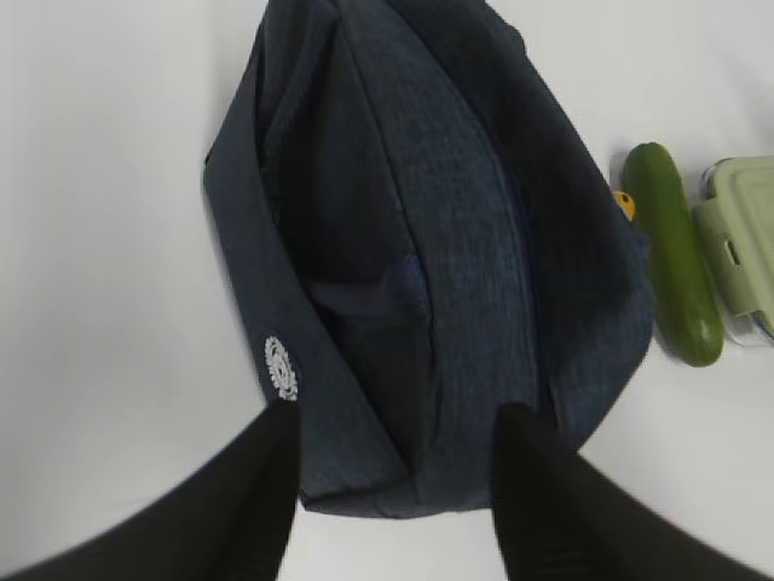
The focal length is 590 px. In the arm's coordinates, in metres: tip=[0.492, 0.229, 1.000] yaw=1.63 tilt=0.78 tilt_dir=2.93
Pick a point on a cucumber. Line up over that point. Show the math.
Cucumber: at (686, 309)
Spot straight below the gripper: (293, 481)
Offset right in the image ≈ 0.242 m
Offset up in the image ≈ 0.108 m
Image right, in the arm's axes = (cos(yaw), sin(yaw)) = (cos(1.63), sin(1.63)) = (-0.059, 0.998)
Image up, in the arm's axes = (-sin(yaw), cos(yaw)) = (-0.998, -0.059)
Move = offset right × image right + offset up × image up = 0.242 × (-0.059, 0.998) + 0.108 × (-0.998, -0.059) = (-0.122, 0.235) m
Goal = tip + move = (0.492, 0.229) + (-0.122, 0.235) = (0.370, 0.464) m
Length of the move = √((-0.122)² + 0.235²) = 0.265 m
Lined up before the move (within 0.02 m)? 0.265 ≥ 0.02, so no
